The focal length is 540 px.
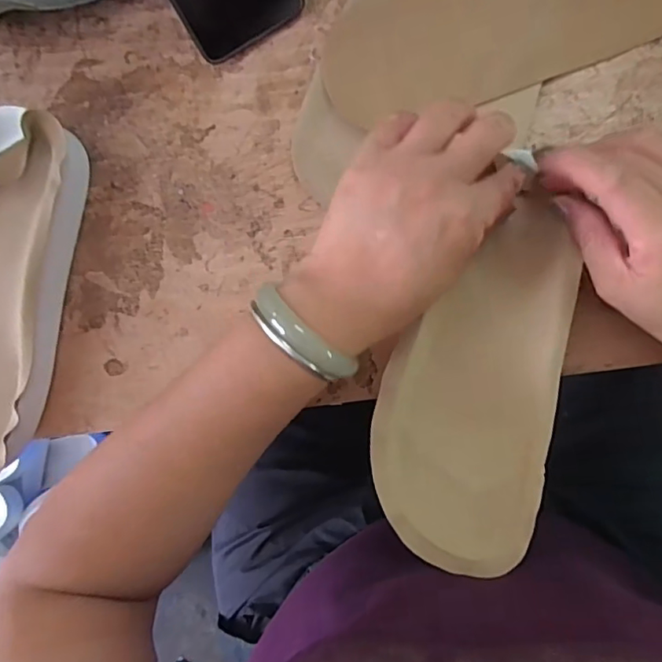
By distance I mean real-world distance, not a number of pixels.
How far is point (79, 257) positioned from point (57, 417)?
116mm

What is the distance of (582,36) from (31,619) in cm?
46.1

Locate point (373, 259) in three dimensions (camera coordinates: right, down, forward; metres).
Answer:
(0.022, -0.034, 0.274)

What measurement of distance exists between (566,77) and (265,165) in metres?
0.204

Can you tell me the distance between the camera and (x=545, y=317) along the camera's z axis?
0.310 meters

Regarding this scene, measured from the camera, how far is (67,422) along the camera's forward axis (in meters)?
0.381

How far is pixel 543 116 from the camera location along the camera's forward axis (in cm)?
36.1

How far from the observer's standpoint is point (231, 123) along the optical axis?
39.1 centimetres

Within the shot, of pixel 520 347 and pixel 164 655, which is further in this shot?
pixel 164 655

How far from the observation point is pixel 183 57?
1.311 ft

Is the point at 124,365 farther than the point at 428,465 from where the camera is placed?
Yes

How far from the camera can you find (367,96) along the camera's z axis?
1.215 ft

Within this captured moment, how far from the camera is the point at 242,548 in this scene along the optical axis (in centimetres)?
49.6

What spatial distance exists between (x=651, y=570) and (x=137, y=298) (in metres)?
0.422

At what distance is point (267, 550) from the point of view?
18.91 inches

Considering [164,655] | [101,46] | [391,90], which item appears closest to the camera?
[391,90]

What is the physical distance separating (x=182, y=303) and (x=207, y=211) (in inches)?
2.62

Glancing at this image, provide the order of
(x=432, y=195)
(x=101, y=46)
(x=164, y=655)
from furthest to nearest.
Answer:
(x=164, y=655), (x=101, y=46), (x=432, y=195)

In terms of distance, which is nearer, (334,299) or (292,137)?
(334,299)

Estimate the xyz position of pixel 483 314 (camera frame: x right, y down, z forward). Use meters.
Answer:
(0.092, -0.008, 0.322)

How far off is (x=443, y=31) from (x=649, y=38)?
0.425 feet

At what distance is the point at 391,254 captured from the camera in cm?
27.2

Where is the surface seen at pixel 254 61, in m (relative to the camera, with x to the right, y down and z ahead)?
(-0.052, -0.182, 0.392)
